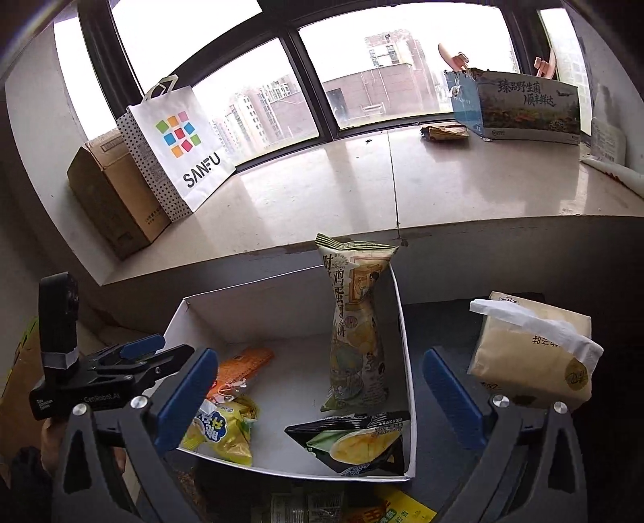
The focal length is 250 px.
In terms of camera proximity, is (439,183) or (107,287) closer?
(439,183)

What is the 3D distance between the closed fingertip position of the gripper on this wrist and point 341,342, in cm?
9.8

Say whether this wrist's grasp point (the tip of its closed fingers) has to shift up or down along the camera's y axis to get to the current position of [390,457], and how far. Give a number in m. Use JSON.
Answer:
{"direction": "down", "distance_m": 0.118}

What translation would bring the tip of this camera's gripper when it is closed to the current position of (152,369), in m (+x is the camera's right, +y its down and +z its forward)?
(-0.123, 0.030, 0.015)

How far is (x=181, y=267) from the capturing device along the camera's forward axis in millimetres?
394

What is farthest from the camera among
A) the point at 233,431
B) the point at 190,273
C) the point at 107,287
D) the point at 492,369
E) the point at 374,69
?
the point at 107,287

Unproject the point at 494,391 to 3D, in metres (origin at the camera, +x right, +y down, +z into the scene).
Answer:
(0.158, 0.101, 0.161)

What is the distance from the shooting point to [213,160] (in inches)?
28.65

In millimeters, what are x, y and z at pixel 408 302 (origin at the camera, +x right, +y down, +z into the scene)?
(126, 33, 324)

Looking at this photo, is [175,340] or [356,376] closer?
[356,376]

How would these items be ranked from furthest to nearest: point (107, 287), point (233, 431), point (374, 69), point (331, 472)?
1. point (107, 287)
2. point (374, 69)
3. point (233, 431)
4. point (331, 472)

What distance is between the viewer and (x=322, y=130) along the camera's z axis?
675 millimetres

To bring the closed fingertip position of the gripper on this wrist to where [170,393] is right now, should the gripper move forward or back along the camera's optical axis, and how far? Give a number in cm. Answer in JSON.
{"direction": "back", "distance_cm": 6.0}

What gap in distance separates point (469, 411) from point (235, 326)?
0.33m

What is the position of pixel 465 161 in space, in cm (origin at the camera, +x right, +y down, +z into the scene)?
(24.1, -19.1, 31.9)

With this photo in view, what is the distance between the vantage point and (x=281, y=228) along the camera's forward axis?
0.35m

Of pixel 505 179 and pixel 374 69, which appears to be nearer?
pixel 505 179

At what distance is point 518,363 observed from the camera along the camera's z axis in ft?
0.48

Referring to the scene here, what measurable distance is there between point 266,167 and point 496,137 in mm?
635

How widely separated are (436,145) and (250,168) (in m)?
0.62

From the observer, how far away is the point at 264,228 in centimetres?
36.5

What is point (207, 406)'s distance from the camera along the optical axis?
229mm

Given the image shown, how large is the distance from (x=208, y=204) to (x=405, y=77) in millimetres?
693

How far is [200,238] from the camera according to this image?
0.45m

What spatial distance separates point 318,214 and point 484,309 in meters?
0.24

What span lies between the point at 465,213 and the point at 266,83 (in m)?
0.75

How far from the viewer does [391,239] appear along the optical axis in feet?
0.86
